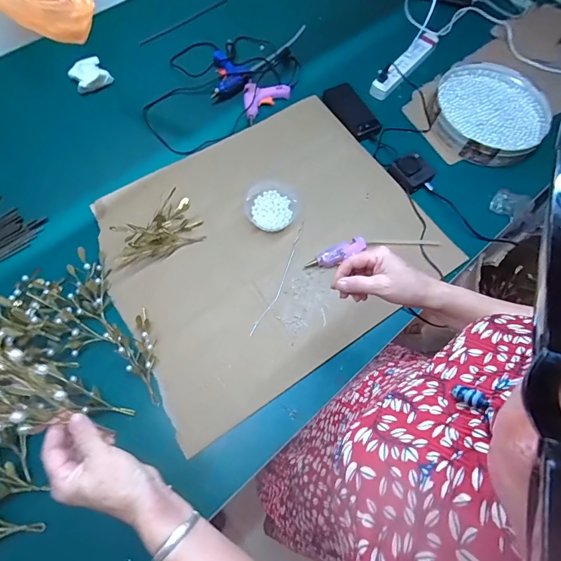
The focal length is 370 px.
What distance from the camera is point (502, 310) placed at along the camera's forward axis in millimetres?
432

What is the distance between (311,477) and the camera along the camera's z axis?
456 millimetres

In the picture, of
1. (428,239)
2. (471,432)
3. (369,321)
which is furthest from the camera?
(428,239)

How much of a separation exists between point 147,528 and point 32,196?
0.86 metres

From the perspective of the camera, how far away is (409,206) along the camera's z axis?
2.550 feet

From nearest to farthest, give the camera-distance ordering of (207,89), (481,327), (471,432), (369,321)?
(471,432) → (481,327) → (369,321) → (207,89)

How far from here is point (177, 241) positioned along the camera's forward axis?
0.71 meters

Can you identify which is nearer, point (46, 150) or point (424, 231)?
point (424, 231)

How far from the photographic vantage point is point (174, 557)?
334 millimetres

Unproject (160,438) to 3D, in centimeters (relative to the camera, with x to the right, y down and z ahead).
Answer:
(-19.4, 25.6, 59.5)

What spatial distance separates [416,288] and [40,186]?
3.046ft

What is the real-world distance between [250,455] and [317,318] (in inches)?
10.19

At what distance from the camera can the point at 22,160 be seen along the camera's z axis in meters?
0.89

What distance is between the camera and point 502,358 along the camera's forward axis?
0.27 metres

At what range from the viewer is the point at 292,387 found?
0.65m

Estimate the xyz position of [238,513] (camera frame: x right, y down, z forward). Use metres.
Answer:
(-0.139, 0.768, 1.210)

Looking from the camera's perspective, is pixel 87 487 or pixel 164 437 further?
pixel 164 437

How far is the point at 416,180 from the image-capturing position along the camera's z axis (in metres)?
0.79

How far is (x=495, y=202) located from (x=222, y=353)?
2.145 feet

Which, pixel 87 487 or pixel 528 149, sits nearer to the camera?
pixel 87 487

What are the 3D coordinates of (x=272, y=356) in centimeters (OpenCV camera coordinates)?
(-1.4, 13.7, 66.3)

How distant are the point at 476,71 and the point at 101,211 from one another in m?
0.94

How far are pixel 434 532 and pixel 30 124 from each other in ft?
3.58
